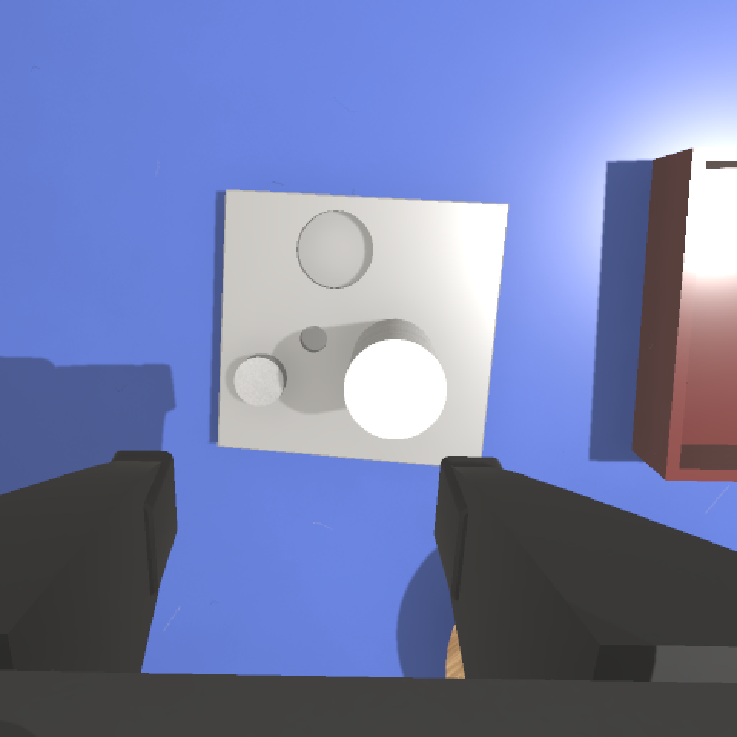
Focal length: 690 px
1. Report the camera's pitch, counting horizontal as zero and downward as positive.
79°
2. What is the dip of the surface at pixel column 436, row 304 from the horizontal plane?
0°
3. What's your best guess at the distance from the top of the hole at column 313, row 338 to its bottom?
5 mm
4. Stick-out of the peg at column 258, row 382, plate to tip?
8 mm
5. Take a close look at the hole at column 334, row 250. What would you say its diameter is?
27 mm
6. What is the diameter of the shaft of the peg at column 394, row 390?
29 mm
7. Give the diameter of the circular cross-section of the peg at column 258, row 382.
18 mm
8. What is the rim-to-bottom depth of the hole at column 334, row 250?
5 mm
